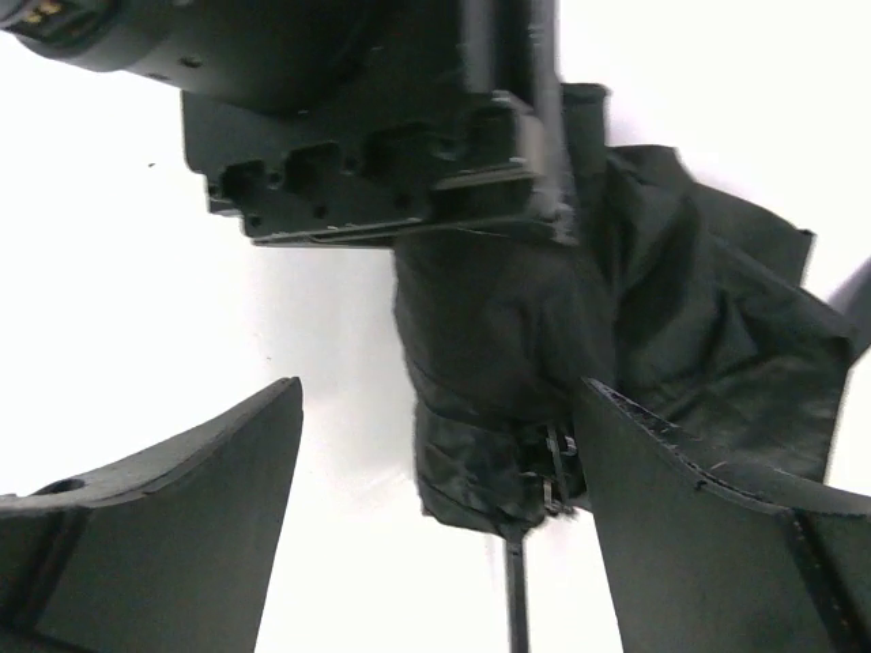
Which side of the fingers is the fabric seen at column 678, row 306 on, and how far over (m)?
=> right by 0.093
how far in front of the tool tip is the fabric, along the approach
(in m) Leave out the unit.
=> 0.052
